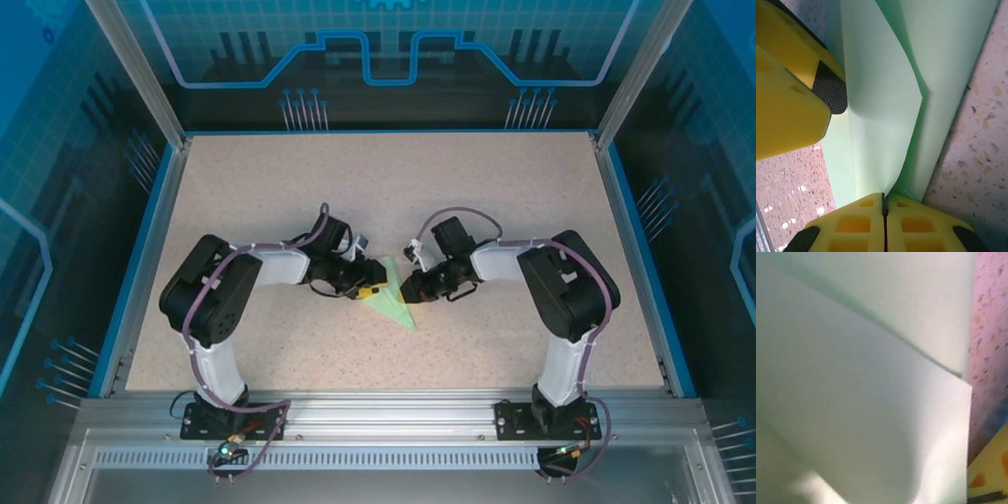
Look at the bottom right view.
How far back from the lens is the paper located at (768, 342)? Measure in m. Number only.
0.067

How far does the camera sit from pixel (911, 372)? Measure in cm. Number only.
9.7

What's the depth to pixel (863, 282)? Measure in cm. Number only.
7.8

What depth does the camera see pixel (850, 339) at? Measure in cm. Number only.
7.9

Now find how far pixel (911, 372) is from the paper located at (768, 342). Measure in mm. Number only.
39

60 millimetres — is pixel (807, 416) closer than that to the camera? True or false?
False

